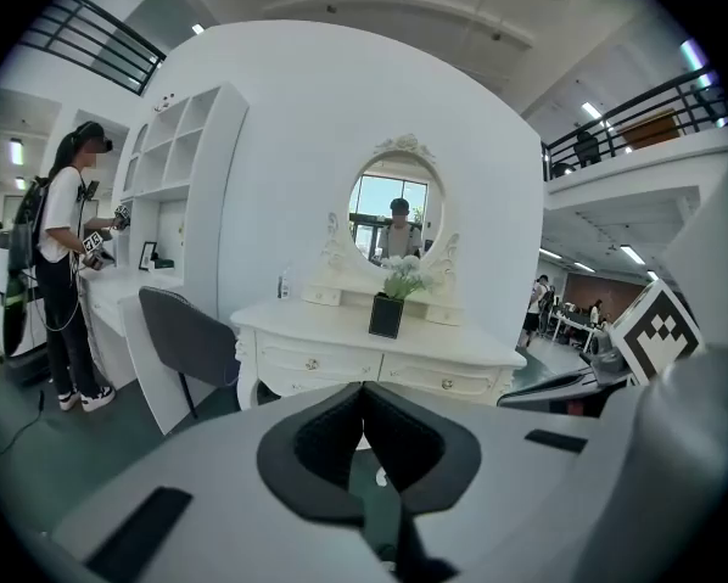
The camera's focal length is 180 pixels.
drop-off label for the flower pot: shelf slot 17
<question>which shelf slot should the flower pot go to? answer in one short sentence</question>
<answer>it should go to shelf slot 17.</answer>
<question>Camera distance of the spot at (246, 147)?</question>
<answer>Measured from the camera, the spot at (246, 147) is 804 millimetres away.</answer>
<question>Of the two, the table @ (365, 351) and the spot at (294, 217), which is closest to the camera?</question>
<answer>Looking at the table @ (365, 351) and the spot at (294, 217), what sits nearer the lens is the table @ (365, 351).</answer>
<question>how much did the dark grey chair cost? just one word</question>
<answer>unknown</answer>
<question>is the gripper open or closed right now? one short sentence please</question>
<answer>the gripper is closed, with its fingertips touching.</answer>
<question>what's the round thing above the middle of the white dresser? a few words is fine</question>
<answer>a mirror with an ornate frame</answer>
